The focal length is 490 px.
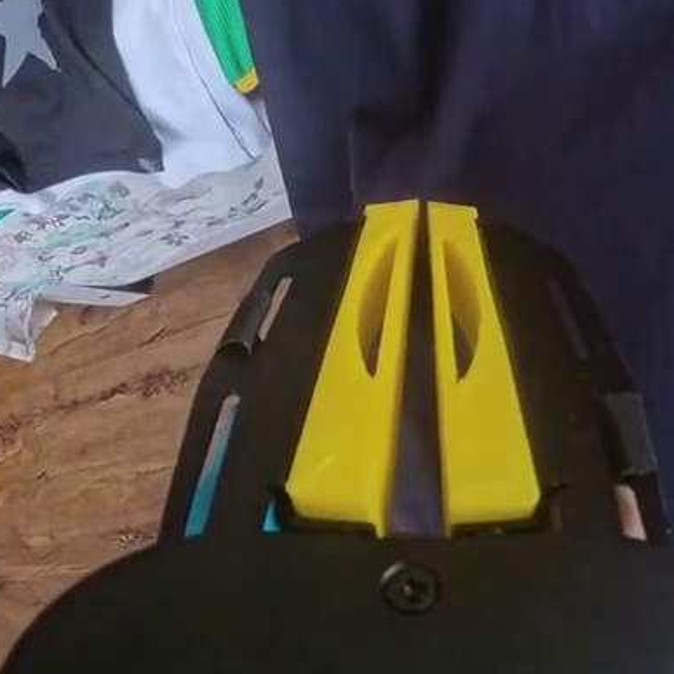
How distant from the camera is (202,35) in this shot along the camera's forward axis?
0.22 meters

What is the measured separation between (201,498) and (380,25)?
20.2cm

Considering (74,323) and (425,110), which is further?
(74,323)

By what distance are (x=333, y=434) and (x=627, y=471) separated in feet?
0.15

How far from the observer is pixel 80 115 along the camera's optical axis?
25.6cm

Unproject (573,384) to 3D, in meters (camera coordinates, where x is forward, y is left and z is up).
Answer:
(0.076, -0.038, -0.009)

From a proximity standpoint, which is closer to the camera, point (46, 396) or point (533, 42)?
point (533, 42)

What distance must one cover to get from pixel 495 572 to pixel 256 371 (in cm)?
5.0

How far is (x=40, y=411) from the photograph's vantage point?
1.00 m

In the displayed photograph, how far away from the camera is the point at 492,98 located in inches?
7.44

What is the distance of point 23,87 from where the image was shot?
0.25 meters

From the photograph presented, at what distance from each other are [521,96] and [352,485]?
19.1 cm

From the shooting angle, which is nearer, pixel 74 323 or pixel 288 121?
pixel 288 121

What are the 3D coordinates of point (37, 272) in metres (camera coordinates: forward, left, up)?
(0.491, 0.328, 0.050)

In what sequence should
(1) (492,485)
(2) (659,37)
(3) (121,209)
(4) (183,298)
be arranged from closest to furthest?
1. (1) (492,485)
2. (2) (659,37)
3. (3) (121,209)
4. (4) (183,298)

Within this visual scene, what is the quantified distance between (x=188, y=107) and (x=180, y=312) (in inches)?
26.79

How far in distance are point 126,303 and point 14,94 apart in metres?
0.68

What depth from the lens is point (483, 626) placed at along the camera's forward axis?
51 mm

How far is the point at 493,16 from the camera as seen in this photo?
0.18 metres

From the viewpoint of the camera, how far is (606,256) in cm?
16.9

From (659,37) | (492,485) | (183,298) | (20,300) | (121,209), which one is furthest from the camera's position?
(183,298)

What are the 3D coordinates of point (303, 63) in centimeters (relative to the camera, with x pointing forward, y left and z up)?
(21.1, 2.0, 12.8)

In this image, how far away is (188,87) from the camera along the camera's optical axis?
242 millimetres
